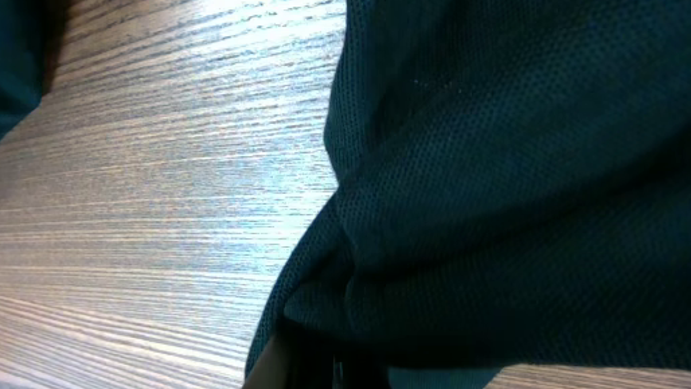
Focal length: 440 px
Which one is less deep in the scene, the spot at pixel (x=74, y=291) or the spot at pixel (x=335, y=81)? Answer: The spot at pixel (x=335, y=81).
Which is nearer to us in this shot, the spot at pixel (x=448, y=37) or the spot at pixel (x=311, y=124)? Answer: The spot at pixel (x=448, y=37).
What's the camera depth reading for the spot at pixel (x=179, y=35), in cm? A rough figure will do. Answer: 12 cm.
